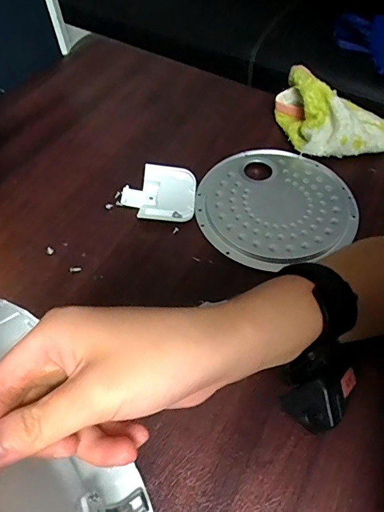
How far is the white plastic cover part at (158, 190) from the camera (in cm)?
47.1
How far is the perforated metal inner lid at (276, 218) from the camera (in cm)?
48.3
